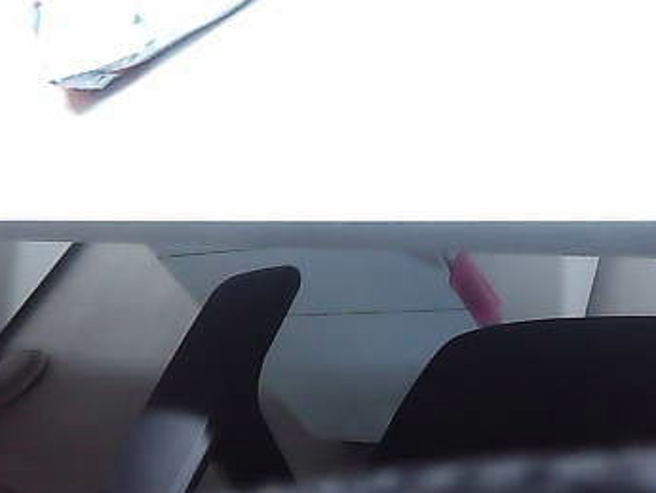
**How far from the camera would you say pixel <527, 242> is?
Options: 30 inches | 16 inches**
16 inches

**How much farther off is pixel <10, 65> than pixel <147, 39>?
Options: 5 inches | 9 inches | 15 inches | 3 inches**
9 inches

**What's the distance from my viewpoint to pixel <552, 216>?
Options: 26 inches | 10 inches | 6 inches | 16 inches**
16 inches

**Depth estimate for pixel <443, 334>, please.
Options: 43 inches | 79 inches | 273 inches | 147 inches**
43 inches

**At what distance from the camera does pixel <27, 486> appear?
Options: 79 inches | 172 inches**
79 inches

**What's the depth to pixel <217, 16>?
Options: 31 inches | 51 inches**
31 inches

